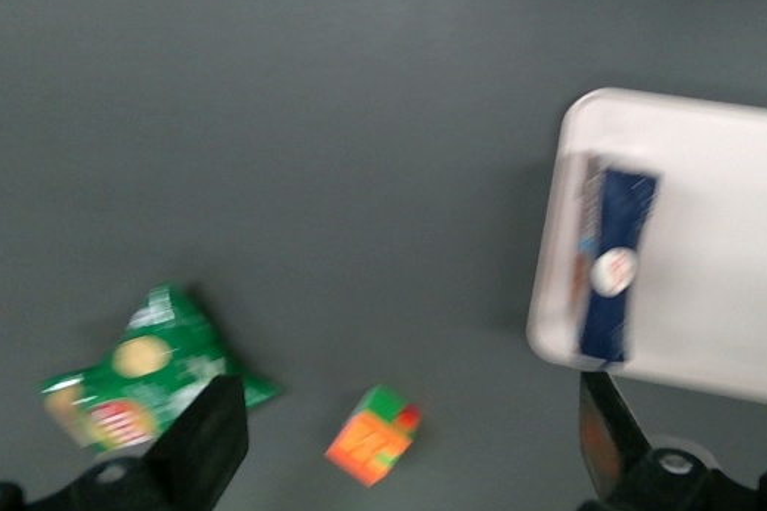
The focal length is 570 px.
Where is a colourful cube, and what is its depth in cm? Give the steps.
Pixel: (379, 433)
Edge pixels: (350, 474), (401, 398)
Size in the image = sqrt((401 - 350)^2 + (474 - 398)^2) = 92 px
True size: about 8.5 cm
Distance from the camera = focal length * true size / size in the image = 570 * 8.5 / 92 = 52.7 cm
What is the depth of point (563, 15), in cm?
46.7
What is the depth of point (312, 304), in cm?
55.1
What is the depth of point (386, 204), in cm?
52.0
